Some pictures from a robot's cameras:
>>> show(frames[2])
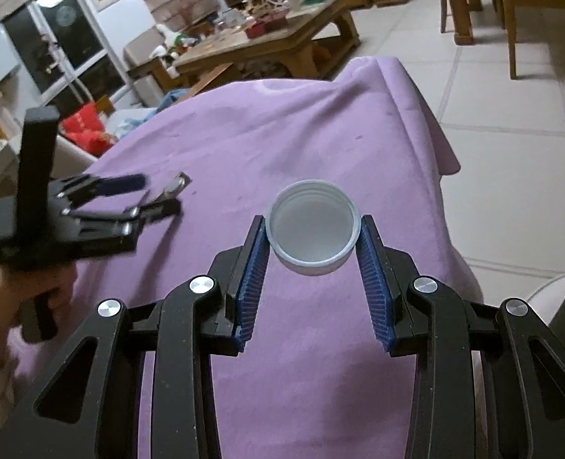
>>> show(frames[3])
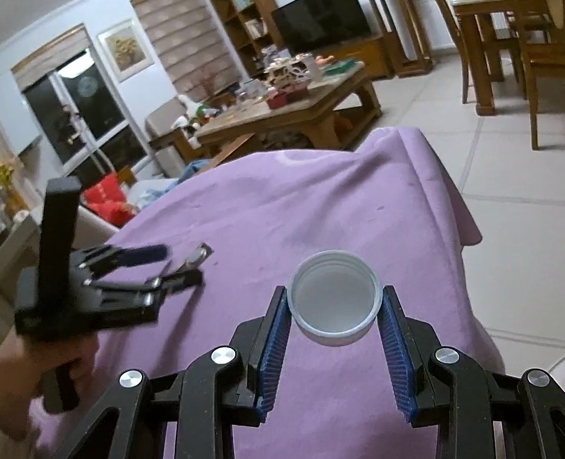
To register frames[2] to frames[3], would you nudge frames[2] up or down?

down

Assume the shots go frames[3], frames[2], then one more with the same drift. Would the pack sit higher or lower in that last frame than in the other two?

higher

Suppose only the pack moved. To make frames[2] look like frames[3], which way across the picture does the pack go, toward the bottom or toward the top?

toward the bottom

